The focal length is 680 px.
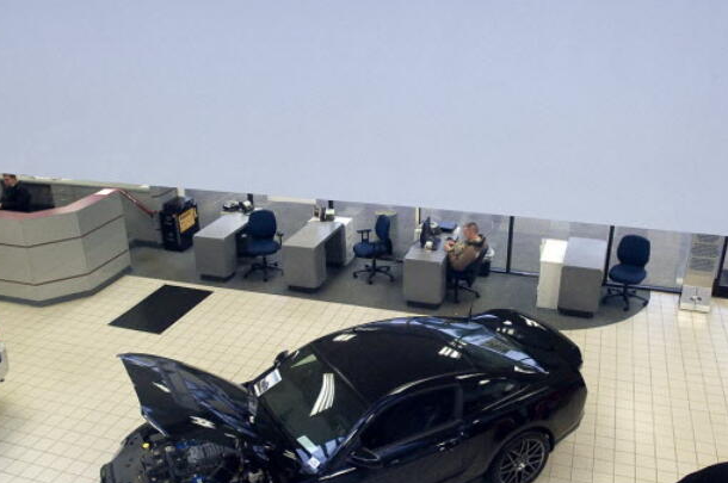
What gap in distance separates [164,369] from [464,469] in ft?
7.12

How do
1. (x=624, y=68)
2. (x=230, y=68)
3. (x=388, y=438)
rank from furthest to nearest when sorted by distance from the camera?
(x=388, y=438)
(x=230, y=68)
(x=624, y=68)

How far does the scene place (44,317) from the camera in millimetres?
7941

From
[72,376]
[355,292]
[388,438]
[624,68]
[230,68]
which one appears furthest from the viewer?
[355,292]

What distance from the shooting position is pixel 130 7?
117cm

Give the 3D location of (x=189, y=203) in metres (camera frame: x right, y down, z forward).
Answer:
(-2.62, -0.54, 10.19)

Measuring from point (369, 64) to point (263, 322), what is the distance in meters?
6.93

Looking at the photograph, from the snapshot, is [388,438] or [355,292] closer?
[388,438]

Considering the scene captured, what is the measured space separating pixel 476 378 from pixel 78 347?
4.64 m

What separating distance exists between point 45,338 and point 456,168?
24.4ft

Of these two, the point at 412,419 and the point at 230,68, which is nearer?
the point at 230,68

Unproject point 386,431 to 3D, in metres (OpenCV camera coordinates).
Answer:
(0.14, 1.25, 4.36)

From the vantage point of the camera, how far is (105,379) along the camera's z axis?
6557 mm

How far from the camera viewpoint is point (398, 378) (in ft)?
15.1

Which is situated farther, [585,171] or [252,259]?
[252,259]

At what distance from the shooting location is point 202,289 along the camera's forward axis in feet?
28.6

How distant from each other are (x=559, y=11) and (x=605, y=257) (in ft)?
24.9

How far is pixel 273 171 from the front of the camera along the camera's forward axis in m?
1.21

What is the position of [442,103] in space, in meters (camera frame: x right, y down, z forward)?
(0.12, -0.21, 1.06)

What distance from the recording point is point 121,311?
810cm

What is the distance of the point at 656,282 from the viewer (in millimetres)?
8739

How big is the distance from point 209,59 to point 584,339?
6.91m

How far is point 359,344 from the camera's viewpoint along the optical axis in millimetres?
5089
